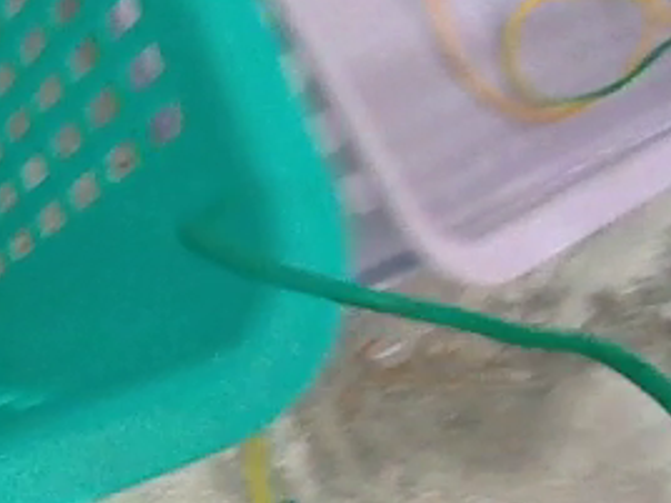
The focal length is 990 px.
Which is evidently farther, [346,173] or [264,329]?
[346,173]

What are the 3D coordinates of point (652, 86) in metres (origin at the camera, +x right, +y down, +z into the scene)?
(0.112, -0.059, 0.380)

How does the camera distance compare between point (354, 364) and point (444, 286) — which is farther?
point (444, 286)

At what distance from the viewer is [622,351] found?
32.9 cm

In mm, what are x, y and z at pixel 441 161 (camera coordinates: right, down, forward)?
(32, -28, 316)

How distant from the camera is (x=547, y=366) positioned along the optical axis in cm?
31.6

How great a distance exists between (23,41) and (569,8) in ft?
0.78

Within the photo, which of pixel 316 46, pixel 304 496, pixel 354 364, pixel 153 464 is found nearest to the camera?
pixel 153 464

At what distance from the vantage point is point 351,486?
0.27 metres

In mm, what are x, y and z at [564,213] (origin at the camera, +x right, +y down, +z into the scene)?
(47, -8, 218)

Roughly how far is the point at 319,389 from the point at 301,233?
0.12 metres

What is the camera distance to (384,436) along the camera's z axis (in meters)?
0.28

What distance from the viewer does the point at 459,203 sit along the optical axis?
314 millimetres

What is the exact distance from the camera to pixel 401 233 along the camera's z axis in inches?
7.72

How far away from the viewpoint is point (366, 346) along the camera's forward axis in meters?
0.28

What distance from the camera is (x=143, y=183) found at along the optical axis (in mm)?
170

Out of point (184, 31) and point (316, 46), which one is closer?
point (184, 31)

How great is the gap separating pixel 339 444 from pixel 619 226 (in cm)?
14.1

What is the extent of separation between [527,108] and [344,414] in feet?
0.43

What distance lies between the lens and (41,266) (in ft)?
0.65

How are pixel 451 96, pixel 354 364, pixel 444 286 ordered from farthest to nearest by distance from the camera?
1. pixel 451 96
2. pixel 444 286
3. pixel 354 364

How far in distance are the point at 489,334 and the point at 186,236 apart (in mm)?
157
